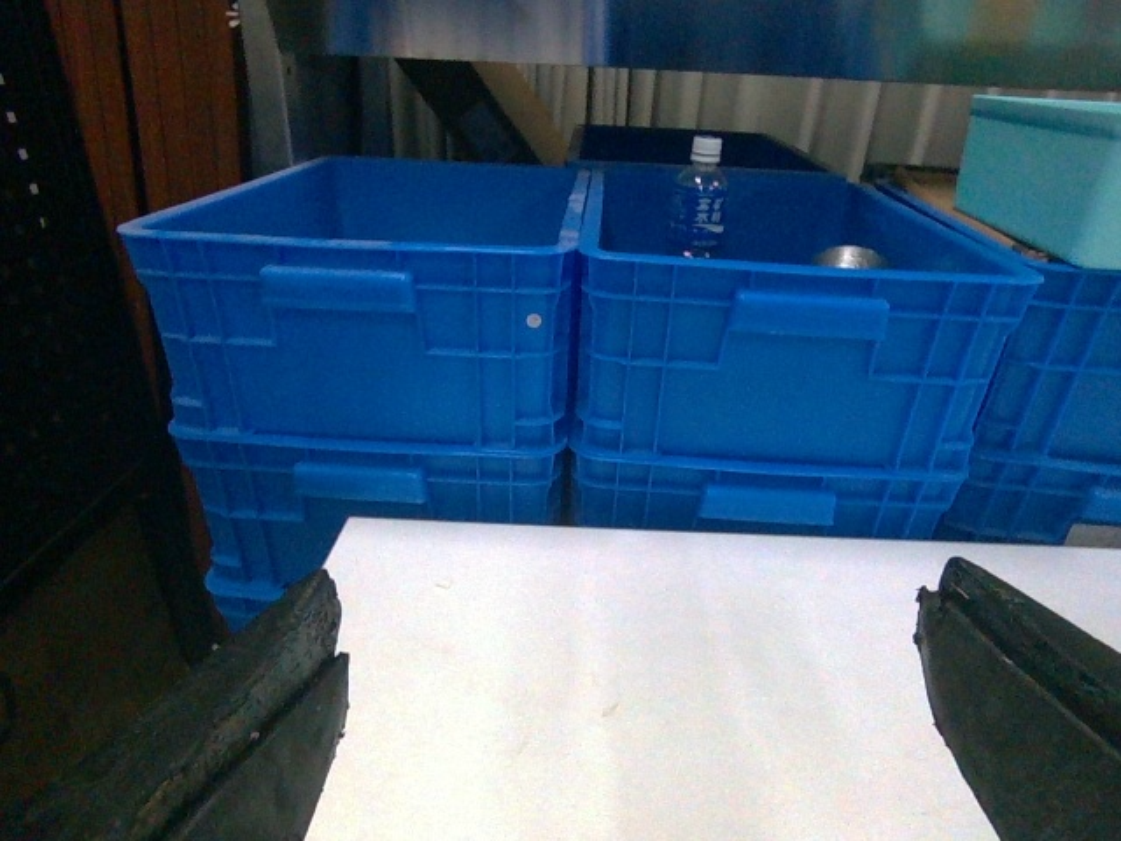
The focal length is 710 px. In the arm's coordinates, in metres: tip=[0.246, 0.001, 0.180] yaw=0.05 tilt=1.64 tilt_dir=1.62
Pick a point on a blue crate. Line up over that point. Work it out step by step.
Blue crate: at (372, 298)
Where the gripper would land: below the picture
Gap right in the picture ≈ -0.140 m
Gap up in the picture ≈ 0.386 m
Picture right, in the arm's axes = (cos(yaw), sin(yaw)) = (cos(0.05), sin(0.05)) = (0.999, 0.050)
Picture up, in the arm's axes = (-sin(yaw), cos(yaw)) = (-0.050, 0.999)
Move = gap right × picture right + gap up × picture up = -0.140 × (0.999, 0.050) + 0.386 × (-0.050, 0.999) = (-0.159, 0.379) m
New position = tip + move = (0.246, 0.001) + (-0.159, 0.379) = (0.087, 0.380) m
Length of the move = √((-0.159)² + 0.379²) = 0.411 m
Lined up to begin with (within 0.02 m)? 0.411 ≥ 0.02, so no
